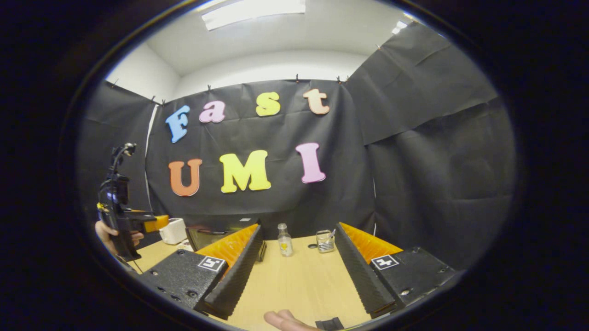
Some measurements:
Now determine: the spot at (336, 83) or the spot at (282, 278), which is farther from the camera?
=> the spot at (336, 83)
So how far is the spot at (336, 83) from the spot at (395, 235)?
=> about 144.6 cm
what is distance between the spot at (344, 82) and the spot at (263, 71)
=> about 80.3 cm
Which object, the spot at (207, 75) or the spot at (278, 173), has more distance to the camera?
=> the spot at (207, 75)
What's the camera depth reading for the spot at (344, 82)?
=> about 112.4 cm
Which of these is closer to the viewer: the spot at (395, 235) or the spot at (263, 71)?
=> the spot at (395, 235)
